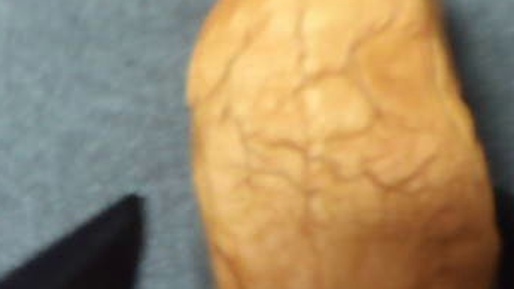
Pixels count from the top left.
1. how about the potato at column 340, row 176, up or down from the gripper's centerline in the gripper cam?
up
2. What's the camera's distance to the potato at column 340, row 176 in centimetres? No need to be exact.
11 cm
